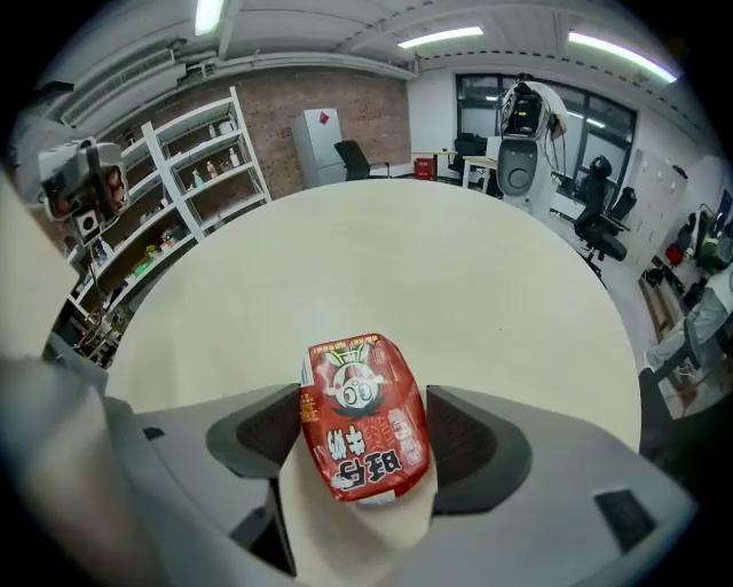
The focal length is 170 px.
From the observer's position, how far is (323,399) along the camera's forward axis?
8.9cm

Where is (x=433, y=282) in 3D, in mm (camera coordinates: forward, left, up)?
(182, -78, 21)

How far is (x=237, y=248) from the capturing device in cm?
33.5

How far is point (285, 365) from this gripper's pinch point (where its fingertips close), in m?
0.068

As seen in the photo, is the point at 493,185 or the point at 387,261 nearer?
the point at 387,261

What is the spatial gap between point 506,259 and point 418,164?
465.0 centimetres

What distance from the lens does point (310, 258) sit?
0.813ft

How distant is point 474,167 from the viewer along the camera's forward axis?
8.766 feet

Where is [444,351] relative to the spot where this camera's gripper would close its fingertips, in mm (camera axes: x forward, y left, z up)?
(22, -73, 13)

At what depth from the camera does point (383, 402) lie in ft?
0.282

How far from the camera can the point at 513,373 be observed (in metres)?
0.105

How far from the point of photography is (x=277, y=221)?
1.296ft

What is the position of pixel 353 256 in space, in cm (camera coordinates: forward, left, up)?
(23.5, 1.3, 6.3)

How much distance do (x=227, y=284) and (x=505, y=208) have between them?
0.572 meters

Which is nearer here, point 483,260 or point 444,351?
point 444,351

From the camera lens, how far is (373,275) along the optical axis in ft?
0.662

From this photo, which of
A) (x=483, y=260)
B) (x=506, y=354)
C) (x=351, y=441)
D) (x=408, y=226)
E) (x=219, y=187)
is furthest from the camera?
(x=219, y=187)

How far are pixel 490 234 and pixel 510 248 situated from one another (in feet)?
0.138

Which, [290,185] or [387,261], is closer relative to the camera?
[387,261]

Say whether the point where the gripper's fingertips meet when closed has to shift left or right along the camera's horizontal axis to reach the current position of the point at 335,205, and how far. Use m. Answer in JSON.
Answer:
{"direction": "left", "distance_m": 0.062}

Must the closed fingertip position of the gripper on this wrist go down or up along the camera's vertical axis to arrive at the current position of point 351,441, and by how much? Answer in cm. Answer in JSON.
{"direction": "down", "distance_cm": 2.0}

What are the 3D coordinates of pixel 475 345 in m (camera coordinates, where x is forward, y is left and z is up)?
(0.127, -0.094, -0.036)

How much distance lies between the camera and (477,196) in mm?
348

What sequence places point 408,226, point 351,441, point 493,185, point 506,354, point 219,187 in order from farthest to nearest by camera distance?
point 493,185 > point 219,187 > point 408,226 > point 506,354 > point 351,441

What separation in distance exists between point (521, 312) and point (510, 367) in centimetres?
6.5

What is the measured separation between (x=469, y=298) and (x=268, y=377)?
0.664 ft

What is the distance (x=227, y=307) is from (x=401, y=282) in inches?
9.08
